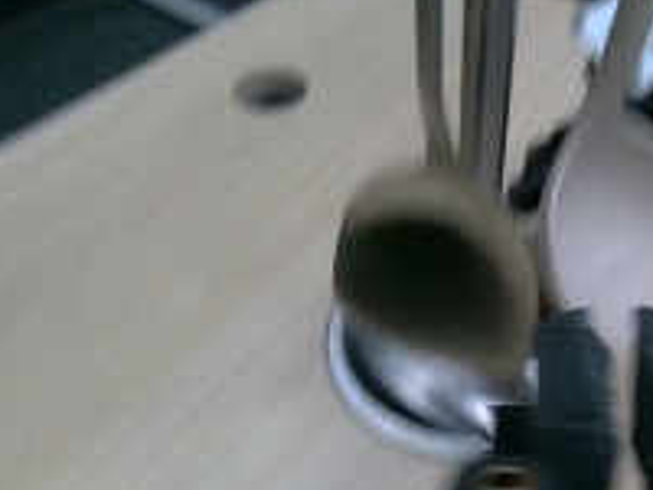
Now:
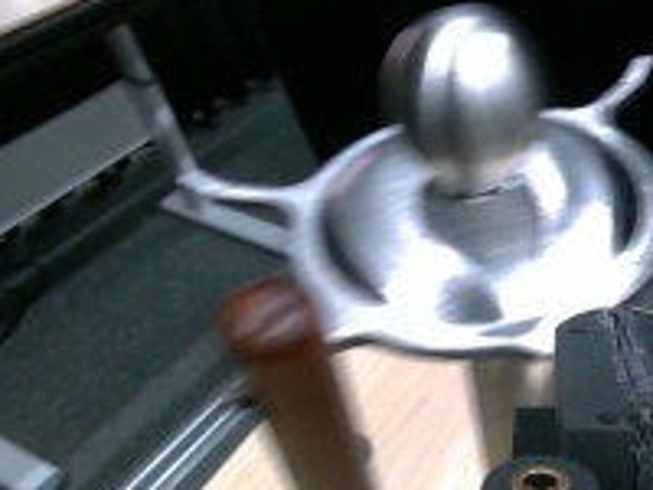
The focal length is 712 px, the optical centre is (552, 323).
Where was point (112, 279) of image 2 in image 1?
[35, 41]
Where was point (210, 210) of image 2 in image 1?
out of view
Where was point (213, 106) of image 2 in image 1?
out of view
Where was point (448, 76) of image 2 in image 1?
out of view
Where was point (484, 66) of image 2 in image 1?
out of view
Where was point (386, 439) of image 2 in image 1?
[326, 83]
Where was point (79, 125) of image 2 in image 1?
out of view
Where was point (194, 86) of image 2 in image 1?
out of view
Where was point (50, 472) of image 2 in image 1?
out of view
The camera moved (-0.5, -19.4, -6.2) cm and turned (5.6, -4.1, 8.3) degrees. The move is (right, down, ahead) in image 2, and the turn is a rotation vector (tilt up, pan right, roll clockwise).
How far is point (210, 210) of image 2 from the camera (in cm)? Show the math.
In image 1: out of view, so can't triangulate
Estimated depth ≈ 184.1 cm
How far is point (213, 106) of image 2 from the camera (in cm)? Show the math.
In image 1: out of view, so can't triangulate
Estimated depth ≈ 226.1 cm
